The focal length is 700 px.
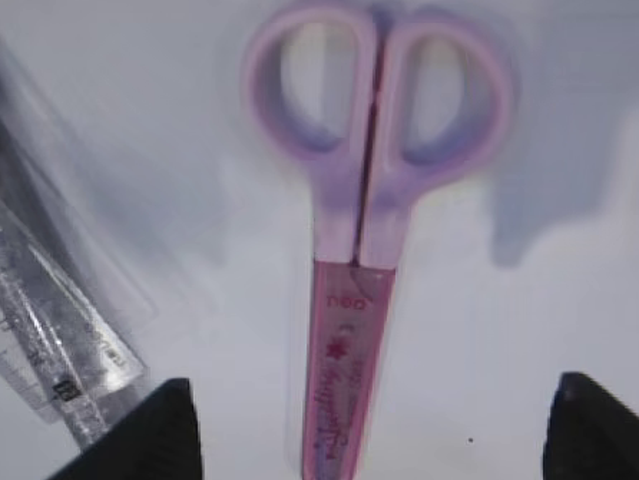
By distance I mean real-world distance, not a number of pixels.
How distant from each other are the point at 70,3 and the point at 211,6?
0.028 m

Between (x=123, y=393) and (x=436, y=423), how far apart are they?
7.8 centimetres

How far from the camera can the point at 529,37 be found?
0.441 feet

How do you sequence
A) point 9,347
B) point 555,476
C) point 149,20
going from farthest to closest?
point 9,347 > point 149,20 > point 555,476

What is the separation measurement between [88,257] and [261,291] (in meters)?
0.041

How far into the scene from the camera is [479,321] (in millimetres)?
162

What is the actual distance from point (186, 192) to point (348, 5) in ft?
0.177

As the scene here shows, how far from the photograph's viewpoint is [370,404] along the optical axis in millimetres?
177

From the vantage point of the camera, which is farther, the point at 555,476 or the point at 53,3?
the point at 53,3

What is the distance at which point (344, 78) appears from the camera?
0.466 feet

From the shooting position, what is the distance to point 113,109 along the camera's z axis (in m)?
0.152

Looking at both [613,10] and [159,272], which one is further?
[159,272]

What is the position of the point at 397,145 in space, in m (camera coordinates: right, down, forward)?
(0.016, -0.020, 0.145)

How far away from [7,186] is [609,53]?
0.418ft

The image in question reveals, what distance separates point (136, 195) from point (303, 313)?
46 millimetres

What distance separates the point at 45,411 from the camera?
0.557 ft

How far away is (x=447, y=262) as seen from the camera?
15.7cm

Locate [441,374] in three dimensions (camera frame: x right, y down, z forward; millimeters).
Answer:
(30, 33, 170)

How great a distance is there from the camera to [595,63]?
0.135m

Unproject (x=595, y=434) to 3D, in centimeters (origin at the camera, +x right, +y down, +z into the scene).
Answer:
(3.8, 2.7, 9.3)

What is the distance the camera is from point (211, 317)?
0.561ft

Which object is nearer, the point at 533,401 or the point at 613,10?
the point at 613,10

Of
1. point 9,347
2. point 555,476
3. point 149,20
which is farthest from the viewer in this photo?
point 9,347
